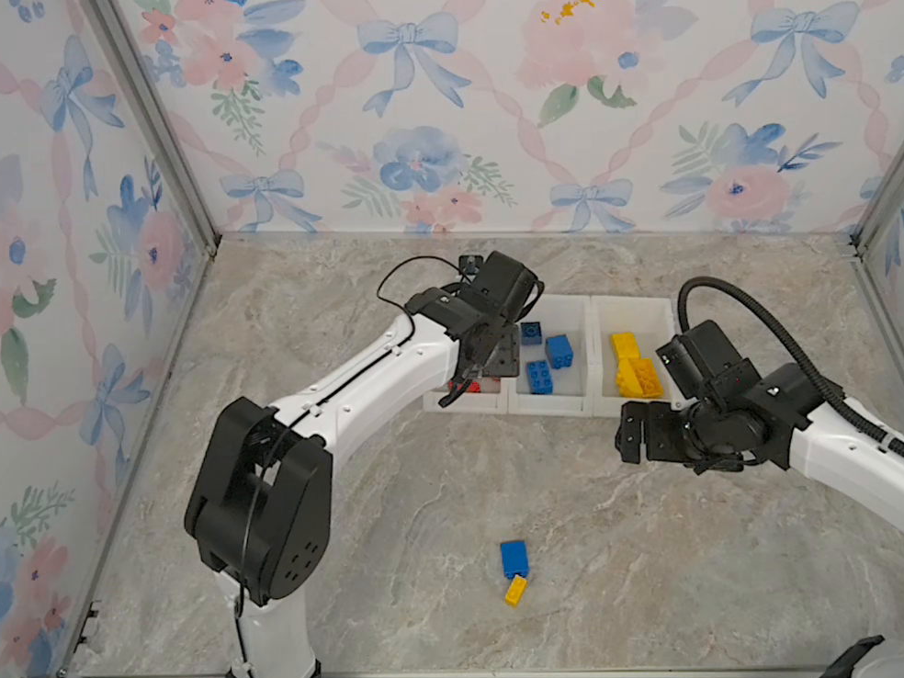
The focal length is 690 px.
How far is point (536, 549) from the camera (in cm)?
88.1
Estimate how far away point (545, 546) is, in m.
0.884
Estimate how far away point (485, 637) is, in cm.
81.7
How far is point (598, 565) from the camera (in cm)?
87.1
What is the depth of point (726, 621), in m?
0.829
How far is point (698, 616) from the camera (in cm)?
83.3
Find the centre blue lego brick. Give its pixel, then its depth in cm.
(516, 559), 87.0 cm
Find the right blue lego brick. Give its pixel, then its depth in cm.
(559, 347), 105.2 cm
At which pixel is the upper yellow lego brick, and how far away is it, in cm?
(627, 347), 106.0 cm
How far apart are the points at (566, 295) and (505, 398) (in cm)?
26.1
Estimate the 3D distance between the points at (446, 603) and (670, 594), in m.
0.276
